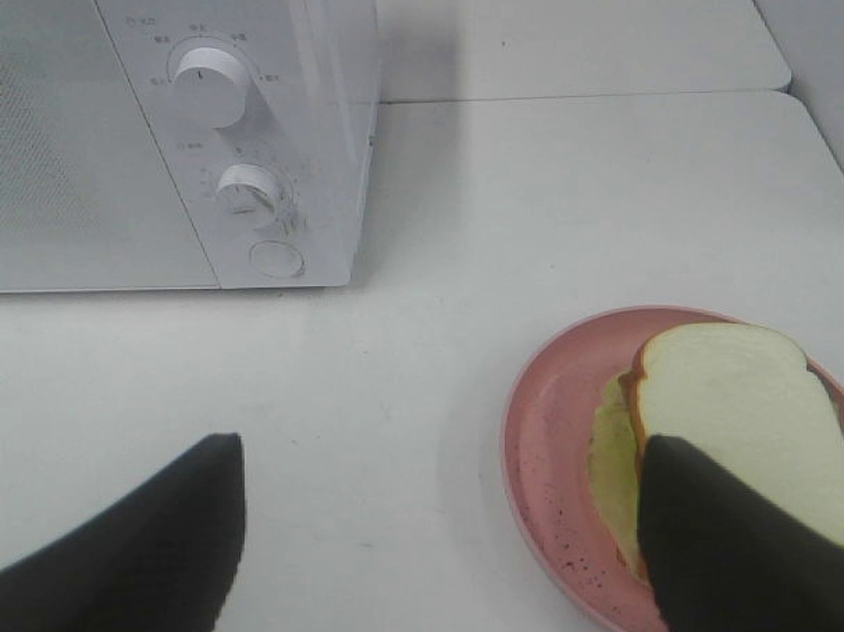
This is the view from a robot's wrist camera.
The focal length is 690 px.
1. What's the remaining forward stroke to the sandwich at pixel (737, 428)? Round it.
About 0.21 meters, forward only.
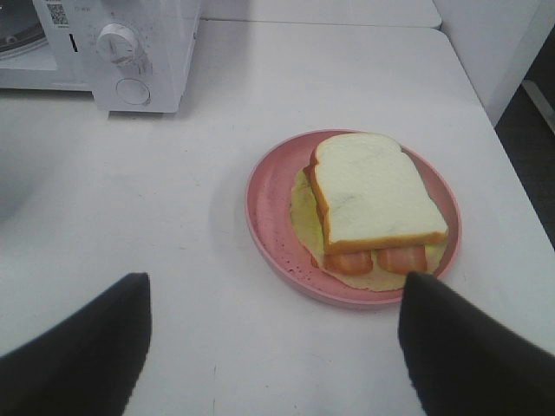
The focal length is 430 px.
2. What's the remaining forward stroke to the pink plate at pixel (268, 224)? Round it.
About 0.29 meters, forward only.
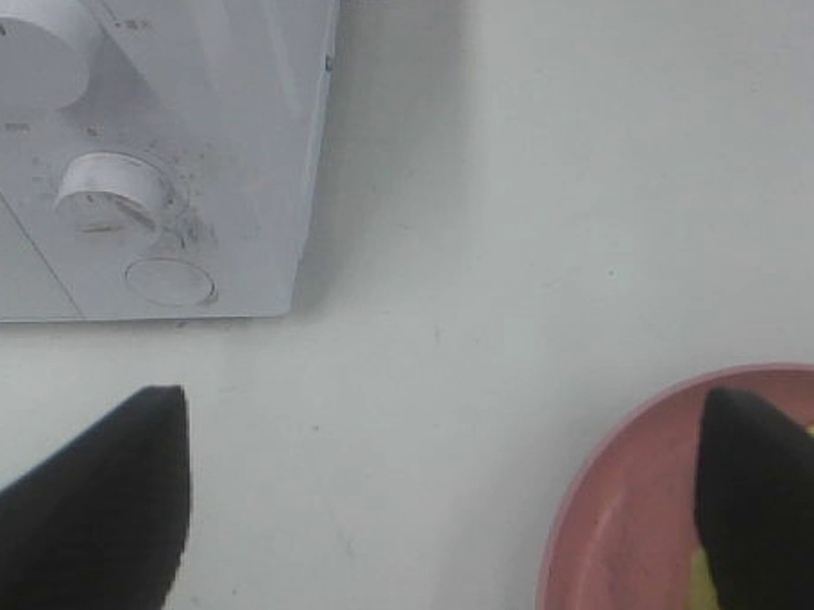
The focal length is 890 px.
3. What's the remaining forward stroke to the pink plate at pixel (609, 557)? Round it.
About 0.17 meters, forward only.
